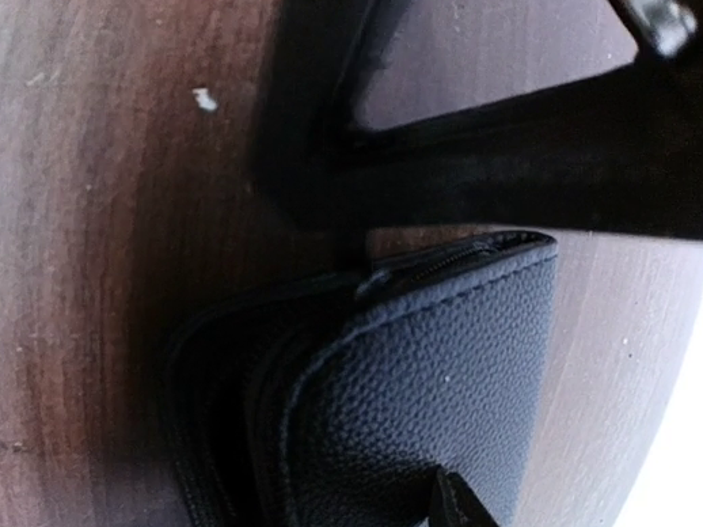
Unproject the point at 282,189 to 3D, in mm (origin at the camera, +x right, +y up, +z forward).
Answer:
(-11, 12, 73)

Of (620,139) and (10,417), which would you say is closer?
(620,139)

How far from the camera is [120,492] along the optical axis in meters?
0.082

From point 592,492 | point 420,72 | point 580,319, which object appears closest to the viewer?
point 420,72

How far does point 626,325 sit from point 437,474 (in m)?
0.206

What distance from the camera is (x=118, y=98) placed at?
0.066m

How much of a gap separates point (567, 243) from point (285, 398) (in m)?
0.140

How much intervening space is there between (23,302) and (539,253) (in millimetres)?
113

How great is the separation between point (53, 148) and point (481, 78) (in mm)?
103

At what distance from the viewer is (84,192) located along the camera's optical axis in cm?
6.7

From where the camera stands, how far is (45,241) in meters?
0.065

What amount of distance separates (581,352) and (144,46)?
21.3cm

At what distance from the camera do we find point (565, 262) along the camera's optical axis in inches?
6.52

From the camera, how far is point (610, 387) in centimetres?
24.7

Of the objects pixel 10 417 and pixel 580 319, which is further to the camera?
pixel 580 319

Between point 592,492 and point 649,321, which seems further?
point 592,492

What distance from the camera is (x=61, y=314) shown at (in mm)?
69

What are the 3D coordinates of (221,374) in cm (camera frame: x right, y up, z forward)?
(-2.1, -1.8, 7.2)

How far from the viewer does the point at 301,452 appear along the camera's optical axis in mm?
65

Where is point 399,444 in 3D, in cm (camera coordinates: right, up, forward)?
(0.9, -3.3, 7.9)

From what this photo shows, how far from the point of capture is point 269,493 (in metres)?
0.064

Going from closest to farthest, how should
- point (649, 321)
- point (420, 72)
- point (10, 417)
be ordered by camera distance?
point (10, 417), point (420, 72), point (649, 321)

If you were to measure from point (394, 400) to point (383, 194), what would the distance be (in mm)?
36
